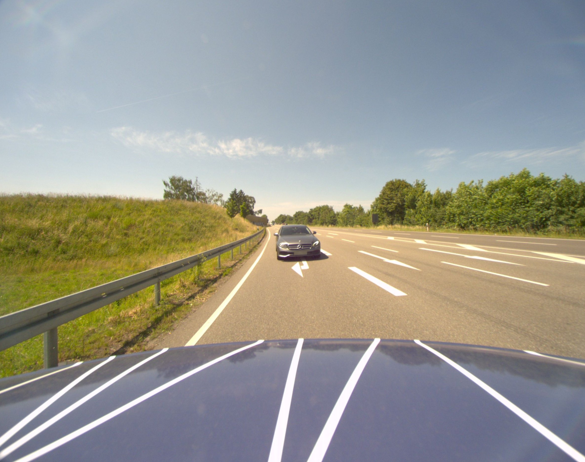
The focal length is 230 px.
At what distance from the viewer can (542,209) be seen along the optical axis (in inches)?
707

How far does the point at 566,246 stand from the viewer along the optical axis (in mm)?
10992

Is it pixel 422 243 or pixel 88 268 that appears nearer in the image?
pixel 422 243

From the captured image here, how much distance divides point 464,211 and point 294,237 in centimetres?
2491

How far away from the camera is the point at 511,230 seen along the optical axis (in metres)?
20.7

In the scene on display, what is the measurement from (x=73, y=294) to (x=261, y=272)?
11.5 meters

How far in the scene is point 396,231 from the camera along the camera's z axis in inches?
1183

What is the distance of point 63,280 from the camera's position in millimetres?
15634

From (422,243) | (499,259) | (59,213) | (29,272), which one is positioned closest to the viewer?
(499,259)

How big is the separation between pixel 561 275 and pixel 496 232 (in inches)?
771

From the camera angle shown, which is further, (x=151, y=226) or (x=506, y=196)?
(x=151, y=226)

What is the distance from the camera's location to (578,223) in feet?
50.2

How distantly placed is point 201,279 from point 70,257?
20.7m

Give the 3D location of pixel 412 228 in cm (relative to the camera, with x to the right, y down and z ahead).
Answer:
(1772, -36, 3240)

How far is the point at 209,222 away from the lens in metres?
34.7

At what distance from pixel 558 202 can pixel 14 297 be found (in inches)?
1401

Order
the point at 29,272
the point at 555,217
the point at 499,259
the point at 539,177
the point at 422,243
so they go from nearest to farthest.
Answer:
the point at 499,259 → the point at 422,243 → the point at 555,217 → the point at 29,272 → the point at 539,177

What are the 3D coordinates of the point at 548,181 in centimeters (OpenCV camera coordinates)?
(2251, -438, 1879)

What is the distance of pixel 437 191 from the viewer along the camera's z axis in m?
31.2

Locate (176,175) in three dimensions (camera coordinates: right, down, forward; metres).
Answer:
(-38.85, -18.64, 77.12)

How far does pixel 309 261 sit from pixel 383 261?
3.03m

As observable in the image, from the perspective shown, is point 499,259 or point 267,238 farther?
point 267,238

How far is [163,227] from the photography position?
27.7 m
